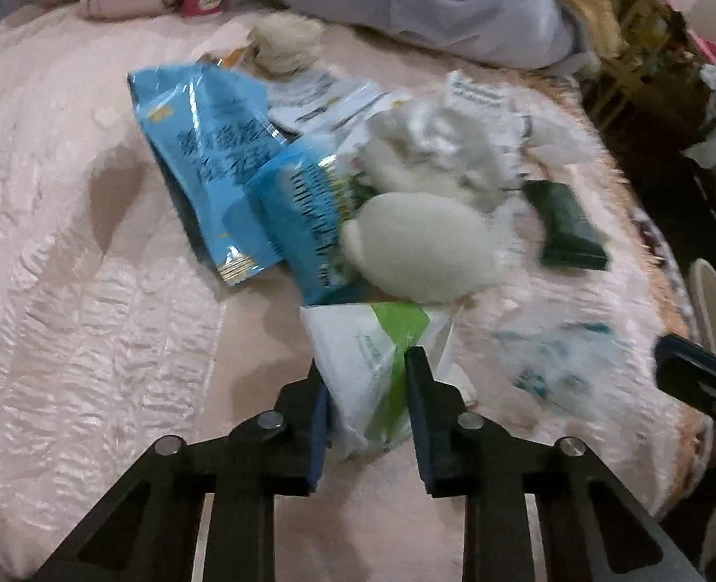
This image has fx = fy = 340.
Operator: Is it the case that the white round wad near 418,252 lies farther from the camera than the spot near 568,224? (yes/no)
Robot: no
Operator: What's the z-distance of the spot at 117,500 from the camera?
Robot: 1.9 inches
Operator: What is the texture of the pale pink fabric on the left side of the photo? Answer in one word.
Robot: Wrinkled
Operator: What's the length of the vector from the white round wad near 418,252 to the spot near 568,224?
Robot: 5.3 inches
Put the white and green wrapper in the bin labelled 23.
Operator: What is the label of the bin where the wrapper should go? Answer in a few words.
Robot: Bin 23
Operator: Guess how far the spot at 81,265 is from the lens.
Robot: 5.0 inches
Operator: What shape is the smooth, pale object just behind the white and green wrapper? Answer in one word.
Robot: Oval
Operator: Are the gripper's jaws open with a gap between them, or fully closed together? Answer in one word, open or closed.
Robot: Open
